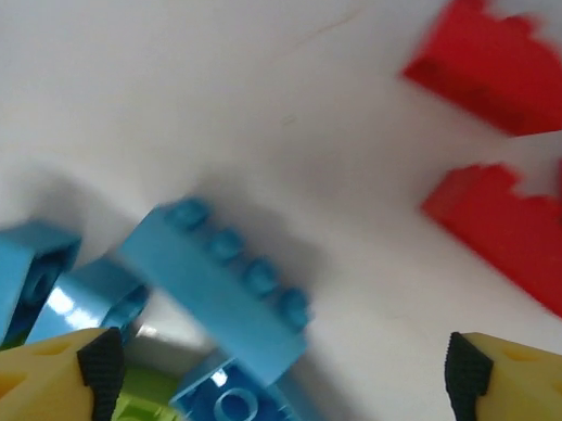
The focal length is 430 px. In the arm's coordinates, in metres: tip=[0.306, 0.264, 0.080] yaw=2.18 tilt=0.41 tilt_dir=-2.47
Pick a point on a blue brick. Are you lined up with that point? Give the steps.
Blue brick: pixel (195, 260)
Spot straight below the gripper: (288, 295)
Error right in the picture ≈ -0.028 m
Error up in the picture ≈ 0.012 m
Picture right, in the arm's axes = (cos(yaw), sin(yaw)) = (cos(2.18), sin(2.18)) = (-0.572, 0.820)
Picture up, in the arm's axes = (-sin(yaw), cos(yaw)) = (-0.820, -0.572)
Move = error right * picture right + error up * picture up = -0.028 * (-0.572, 0.820) + 0.012 * (-0.820, -0.572) = (0.006, -0.030) m
Target = tip + move = (0.306, 0.264) + (0.006, -0.030) = (0.312, 0.234) m
Length of the move = sqrt(0.006^2 + (-0.030)^2) = 0.031 m
Lined up (within 0.02 m)? 0.031 >= 0.02, so no
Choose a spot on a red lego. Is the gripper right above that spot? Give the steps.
Red lego: pixel (480, 60)
Spot straight below the gripper: (288, 295)
Error right in the picture ≈ 0.055 m
Error up in the picture ≈ 0.072 m
Picture right, in the arm's axes = (cos(yaw), sin(yaw)) = (cos(2.18), sin(2.18)) = (-0.572, 0.820)
Picture up, in the arm's axes = (-sin(yaw), cos(yaw)) = (-0.820, -0.572)
Move = error right * picture right + error up * picture up = 0.055 * (-0.572, 0.820) + 0.072 * (-0.820, -0.572) = (-0.090, 0.004) m
Target = tip + move = (0.306, 0.264) + (-0.090, 0.004) = (0.216, 0.268) m
Length of the move = sqrt((-0.090)^2 + 0.004^2) = 0.090 m
Lined up (within 0.02 m)? 0.090 >= 0.02, so no
